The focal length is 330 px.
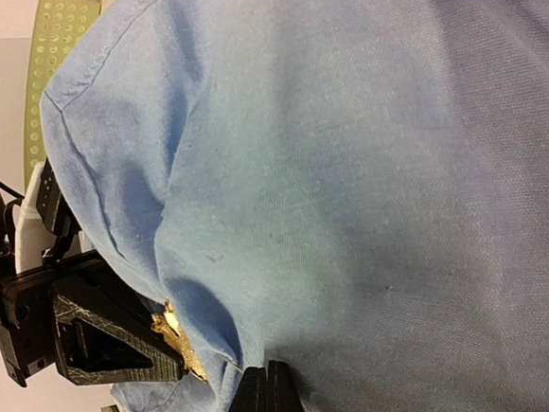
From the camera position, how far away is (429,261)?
6.5 cm

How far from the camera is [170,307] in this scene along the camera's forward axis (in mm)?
124

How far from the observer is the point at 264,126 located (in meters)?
0.088

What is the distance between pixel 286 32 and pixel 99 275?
15.6 cm

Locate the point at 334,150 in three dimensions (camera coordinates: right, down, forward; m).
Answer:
(0.014, -0.013, 0.077)

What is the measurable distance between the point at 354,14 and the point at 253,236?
0.216ft

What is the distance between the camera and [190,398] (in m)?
0.135

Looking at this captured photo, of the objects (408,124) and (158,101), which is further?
(158,101)

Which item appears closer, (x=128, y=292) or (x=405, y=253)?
(x=405, y=253)

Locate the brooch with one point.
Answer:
[179,338]

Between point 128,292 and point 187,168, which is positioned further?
point 128,292

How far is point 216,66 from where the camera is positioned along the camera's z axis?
0.325ft

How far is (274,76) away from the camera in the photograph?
0.085 meters

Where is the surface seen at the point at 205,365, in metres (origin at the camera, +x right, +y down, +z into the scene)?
(-0.026, 0.061, 0.112)

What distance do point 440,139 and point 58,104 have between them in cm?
13.8

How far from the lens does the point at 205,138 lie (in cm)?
10.2

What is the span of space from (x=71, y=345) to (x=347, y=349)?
0.495 feet

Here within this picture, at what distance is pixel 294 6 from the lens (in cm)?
7.7
